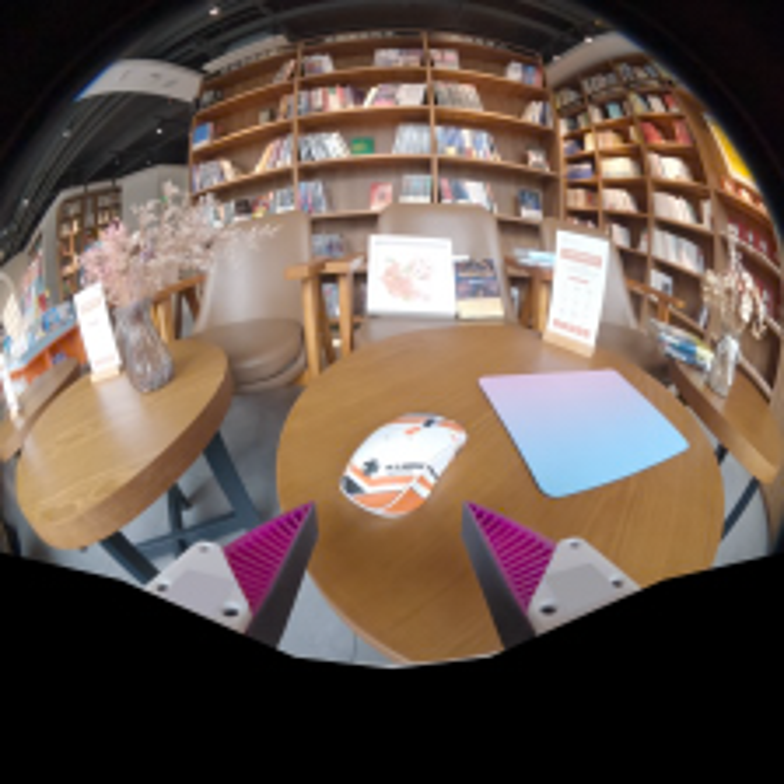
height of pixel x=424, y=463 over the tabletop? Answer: 2.9 centimetres
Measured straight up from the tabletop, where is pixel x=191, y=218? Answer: 24.8 centimetres
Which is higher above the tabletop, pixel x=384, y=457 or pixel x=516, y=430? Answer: Pixel x=384, y=457
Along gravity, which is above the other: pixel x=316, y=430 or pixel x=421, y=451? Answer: Pixel x=421, y=451
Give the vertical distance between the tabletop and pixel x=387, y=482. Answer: 2.6 centimetres
